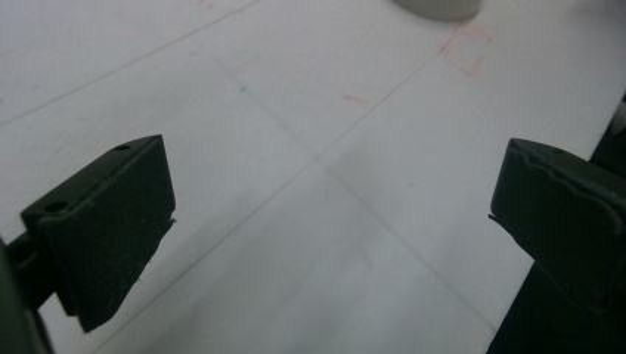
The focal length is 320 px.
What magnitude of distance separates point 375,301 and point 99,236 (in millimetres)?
103

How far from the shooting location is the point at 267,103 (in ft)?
0.513

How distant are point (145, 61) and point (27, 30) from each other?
5.2 centimetres

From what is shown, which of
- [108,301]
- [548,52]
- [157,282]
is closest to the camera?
[108,301]

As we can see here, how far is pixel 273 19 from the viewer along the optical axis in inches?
7.09

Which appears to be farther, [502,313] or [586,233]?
[502,313]

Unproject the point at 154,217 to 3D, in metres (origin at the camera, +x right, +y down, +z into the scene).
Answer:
(-0.038, 0.010, 0.076)

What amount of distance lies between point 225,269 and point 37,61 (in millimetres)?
124

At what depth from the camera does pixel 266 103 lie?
156 mm

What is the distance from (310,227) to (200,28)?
0.119m

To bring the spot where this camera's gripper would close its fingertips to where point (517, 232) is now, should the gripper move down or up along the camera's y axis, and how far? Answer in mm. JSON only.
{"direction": "down", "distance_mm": 18}

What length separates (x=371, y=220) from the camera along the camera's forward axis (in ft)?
0.472

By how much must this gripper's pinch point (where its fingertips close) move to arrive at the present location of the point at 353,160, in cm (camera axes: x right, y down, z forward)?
(1.5, -0.4, 4.7)

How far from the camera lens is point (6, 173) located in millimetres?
120

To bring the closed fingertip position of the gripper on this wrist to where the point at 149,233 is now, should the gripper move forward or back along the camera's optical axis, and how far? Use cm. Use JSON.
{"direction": "back", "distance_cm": 3.4}

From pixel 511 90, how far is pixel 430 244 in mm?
124

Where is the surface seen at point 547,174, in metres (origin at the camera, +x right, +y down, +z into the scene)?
(0.052, -0.001, 0.071)

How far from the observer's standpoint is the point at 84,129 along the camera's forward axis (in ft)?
0.433

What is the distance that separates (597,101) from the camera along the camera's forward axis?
217 millimetres

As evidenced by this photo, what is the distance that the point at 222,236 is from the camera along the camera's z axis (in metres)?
0.127

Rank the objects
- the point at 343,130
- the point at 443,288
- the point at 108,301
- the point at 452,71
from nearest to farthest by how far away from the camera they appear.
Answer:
1. the point at 108,301
2. the point at 443,288
3. the point at 343,130
4. the point at 452,71

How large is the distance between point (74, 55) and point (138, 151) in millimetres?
110

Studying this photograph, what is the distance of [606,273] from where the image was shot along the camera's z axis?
0.061 metres

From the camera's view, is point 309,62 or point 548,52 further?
point 548,52

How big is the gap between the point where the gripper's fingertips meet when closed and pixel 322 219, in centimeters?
3.9

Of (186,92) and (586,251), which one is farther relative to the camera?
(186,92)

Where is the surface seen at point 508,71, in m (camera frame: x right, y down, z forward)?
(0.128, -0.069, 0.208)
